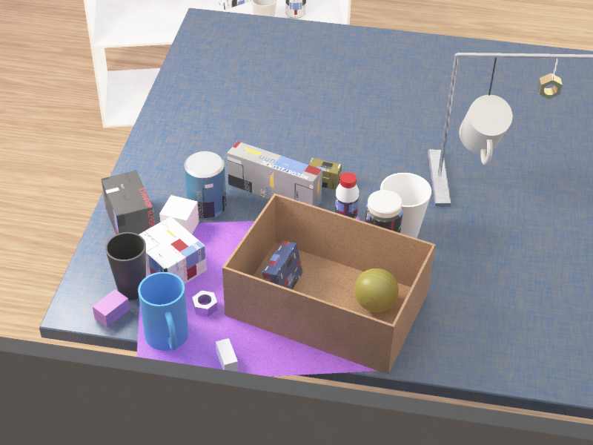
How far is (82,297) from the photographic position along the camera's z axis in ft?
5.795

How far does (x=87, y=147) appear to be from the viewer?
326.7 centimetres

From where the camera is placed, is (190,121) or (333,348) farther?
(190,121)

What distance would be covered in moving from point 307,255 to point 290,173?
0.159 metres

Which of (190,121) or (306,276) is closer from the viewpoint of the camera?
(306,276)

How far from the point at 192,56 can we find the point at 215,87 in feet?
0.423

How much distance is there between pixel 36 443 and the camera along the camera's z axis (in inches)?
49.97

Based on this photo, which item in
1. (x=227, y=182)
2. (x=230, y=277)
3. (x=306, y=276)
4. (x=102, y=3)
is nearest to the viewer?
(x=230, y=277)

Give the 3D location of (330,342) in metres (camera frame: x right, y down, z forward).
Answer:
(0.057, 0.197, 1.661)

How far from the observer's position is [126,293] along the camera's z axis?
1748 mm

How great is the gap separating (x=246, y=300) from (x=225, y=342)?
78 millimetres

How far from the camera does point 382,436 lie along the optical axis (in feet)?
3.707

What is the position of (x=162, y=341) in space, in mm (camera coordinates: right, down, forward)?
(-221, 196, 1665)

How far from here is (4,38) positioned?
3710 mm

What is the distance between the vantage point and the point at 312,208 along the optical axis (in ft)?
5.794

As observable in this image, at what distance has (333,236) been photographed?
1790mm

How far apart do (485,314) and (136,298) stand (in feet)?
1.992
